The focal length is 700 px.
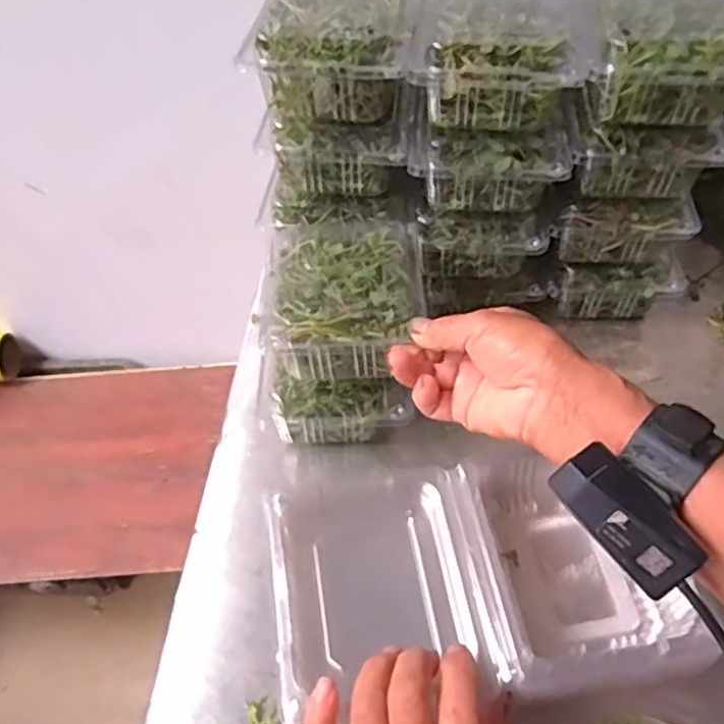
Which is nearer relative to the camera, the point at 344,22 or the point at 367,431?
the point at 344,22

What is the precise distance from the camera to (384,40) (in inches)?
18.38

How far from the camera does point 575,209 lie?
54.1cm

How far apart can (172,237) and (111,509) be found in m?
0.458

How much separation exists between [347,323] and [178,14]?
0.719m

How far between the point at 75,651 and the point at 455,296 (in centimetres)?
105.0

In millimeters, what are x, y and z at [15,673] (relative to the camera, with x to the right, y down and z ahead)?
(-611, 550, 1230)

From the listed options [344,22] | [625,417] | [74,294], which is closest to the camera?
[625,417]

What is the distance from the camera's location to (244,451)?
54.5 cm

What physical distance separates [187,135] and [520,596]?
89.0 cm

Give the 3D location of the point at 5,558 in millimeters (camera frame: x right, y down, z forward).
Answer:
(-531, 292, 1040)

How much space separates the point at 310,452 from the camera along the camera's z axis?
1.766 feet

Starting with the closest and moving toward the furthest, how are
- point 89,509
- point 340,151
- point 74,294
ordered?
1. point 340,151
2. point 89,509
3. point 74,294

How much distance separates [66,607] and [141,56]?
973 mm

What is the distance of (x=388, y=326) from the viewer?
46.3 cm

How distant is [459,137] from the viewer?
501 mm

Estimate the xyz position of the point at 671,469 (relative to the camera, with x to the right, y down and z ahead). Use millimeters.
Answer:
(147, 51, 331)

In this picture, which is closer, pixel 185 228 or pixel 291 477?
pixel 291 477

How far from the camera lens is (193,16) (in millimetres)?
973

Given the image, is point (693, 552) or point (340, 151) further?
point (340, 151)

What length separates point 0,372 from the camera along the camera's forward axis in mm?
1239

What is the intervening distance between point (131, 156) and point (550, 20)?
30.56 inches

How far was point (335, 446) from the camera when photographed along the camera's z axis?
541 mm
